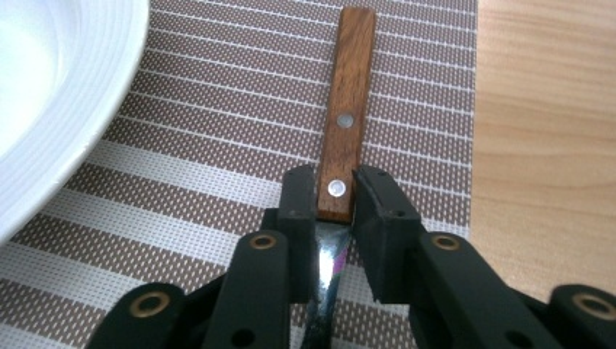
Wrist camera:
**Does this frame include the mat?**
yes

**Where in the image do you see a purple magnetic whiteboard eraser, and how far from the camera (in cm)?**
The camera can't see the purple magnetic whiteboard eraser from here.

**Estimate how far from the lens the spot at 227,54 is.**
14.0 centimetres

